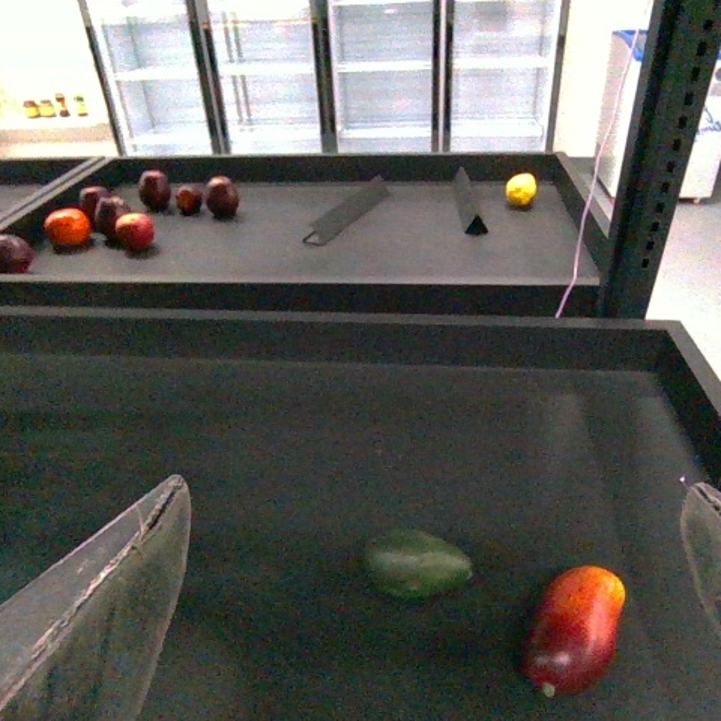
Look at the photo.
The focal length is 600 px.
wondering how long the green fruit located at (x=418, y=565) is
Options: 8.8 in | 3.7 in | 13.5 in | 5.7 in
3.7 in
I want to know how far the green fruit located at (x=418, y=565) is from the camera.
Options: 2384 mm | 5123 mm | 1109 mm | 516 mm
516 mm
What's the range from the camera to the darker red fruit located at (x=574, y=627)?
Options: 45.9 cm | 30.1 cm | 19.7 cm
45.9 cm
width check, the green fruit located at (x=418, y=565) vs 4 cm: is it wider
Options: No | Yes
Yes
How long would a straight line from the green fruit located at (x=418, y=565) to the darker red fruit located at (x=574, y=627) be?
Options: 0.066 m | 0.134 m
0.134 m
